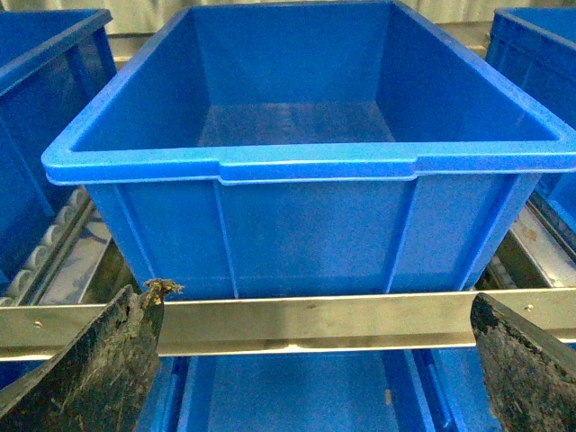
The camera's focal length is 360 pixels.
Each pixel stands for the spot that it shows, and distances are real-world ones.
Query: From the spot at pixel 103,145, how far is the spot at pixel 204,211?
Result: 0.096 m.
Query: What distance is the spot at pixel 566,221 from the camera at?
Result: 0.390 m.
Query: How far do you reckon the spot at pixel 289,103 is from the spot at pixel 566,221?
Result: 0.467 m.
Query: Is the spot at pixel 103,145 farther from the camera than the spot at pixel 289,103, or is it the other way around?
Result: The spot at pixel 289,103.
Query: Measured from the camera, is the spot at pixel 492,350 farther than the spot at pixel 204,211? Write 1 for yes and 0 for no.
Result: 0
